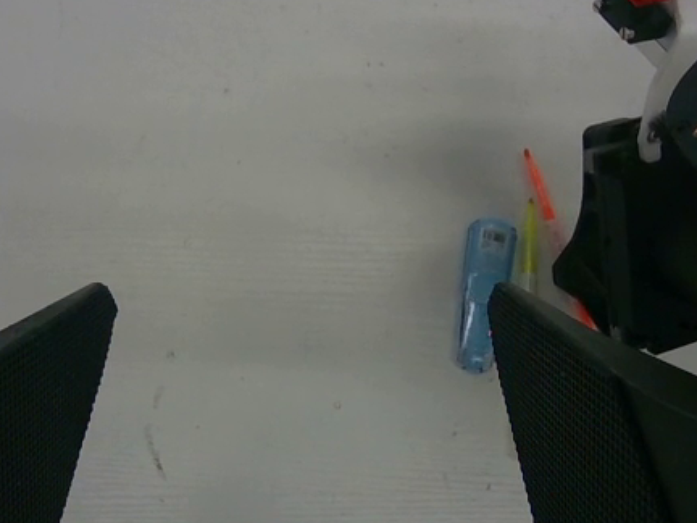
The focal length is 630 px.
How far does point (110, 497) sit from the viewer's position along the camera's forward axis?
0.319m

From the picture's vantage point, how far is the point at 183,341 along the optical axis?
33.6 centimetres

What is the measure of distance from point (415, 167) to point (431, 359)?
11.0cm

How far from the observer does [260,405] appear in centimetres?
33.6

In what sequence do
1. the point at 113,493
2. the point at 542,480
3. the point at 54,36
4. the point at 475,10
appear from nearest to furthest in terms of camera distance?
the point at 542,480
the point at 113,493
the point at 54,36
the point at 475,10

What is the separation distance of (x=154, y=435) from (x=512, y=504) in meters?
0.192

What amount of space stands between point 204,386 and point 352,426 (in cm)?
8.1

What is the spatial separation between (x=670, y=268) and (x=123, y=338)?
0.859 feet

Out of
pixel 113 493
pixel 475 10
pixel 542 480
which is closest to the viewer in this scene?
pixel 542 480

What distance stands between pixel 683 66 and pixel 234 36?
246 millimetres

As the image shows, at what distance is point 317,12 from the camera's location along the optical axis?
14.88 inches

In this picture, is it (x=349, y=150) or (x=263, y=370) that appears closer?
(x=263, y=370)

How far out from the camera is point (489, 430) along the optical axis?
348mm

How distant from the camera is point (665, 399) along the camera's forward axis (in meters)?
0.085

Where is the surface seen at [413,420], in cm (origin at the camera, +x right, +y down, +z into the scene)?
(3.5, 8.5, 34.4)

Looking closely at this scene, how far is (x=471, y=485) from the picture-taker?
34.2 cm

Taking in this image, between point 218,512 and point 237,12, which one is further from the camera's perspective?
point 237,12

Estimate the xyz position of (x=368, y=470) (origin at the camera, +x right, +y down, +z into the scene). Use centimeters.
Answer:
(1.0, 10.9, 33.7)

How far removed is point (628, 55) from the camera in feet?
1.306

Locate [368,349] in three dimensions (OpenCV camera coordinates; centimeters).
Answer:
(1.1, 4.8, 34.7)

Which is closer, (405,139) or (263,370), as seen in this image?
(263,370)

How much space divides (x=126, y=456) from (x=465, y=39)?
1.014 feet

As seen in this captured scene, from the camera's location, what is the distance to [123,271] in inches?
13.32
